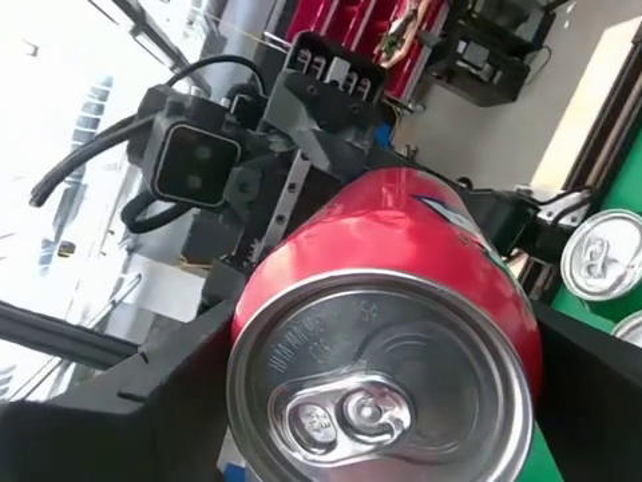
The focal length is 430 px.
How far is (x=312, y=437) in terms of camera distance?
83 millimetres

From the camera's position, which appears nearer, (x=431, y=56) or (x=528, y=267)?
(x=528, y=267)

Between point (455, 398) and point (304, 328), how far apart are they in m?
0.031

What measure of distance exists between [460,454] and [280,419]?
3.5cm

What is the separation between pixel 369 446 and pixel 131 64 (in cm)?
459.1

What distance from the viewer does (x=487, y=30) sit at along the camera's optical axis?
2625mm

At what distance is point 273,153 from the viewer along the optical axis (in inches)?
10.31

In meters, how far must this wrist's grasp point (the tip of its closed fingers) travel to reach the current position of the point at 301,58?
0.178

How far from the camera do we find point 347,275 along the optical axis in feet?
0.250

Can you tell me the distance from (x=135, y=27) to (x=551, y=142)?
2764mm

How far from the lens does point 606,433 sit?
6.9cm

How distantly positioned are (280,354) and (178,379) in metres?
0.021

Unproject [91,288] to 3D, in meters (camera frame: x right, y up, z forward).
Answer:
(-2.492, -0.518, 4.716)

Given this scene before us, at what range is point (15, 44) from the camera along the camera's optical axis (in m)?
2.829

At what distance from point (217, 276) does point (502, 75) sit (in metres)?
2.853

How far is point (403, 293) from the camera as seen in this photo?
0.076m

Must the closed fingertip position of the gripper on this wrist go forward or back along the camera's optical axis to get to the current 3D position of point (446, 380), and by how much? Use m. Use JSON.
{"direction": "back", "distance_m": 0.030}

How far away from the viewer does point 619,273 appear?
0.708ft

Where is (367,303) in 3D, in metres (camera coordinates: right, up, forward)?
(0.008, -0.011, 0.078)

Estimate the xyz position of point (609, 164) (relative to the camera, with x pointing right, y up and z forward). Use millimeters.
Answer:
(401, 107, 584)

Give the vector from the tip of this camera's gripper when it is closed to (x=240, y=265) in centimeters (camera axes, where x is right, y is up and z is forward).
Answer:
(-6.2, 0.4, 15.2)

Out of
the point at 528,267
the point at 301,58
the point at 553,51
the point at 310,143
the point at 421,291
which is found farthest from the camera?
the point at 553,51

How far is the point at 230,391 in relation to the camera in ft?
0.276

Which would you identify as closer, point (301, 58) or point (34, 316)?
point (301, 58)

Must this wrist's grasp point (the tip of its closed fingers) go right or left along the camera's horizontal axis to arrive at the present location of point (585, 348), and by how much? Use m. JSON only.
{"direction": "right", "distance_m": 0.033}

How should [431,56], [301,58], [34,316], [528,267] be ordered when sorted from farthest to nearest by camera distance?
1. [431,56]
2. [528,267]
3. [34,316]
4. [301,58]

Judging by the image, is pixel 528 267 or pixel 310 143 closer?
pixel 310 143
